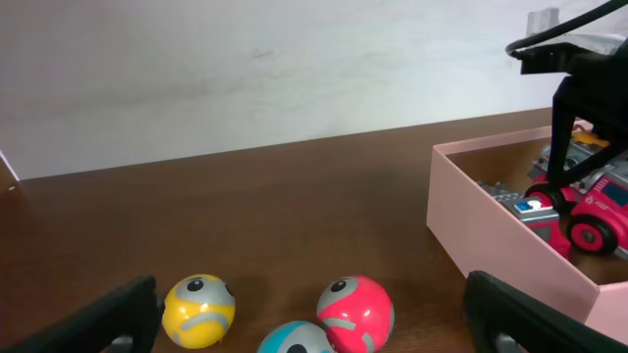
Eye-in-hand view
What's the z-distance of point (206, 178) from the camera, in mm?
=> 538mm
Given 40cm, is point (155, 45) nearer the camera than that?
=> No
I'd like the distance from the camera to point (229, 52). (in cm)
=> 54.5cm
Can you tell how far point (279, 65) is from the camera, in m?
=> 0.562m
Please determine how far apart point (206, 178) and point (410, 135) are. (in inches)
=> 14.8in
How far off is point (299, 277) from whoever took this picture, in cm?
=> 32.8cm
